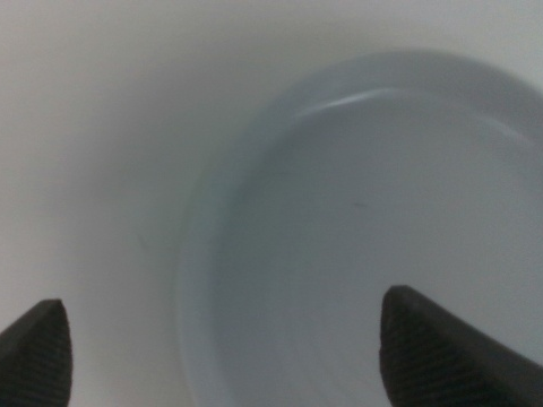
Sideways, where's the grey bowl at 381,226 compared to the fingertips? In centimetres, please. right: 6.4
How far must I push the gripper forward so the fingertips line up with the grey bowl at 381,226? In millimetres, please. 88
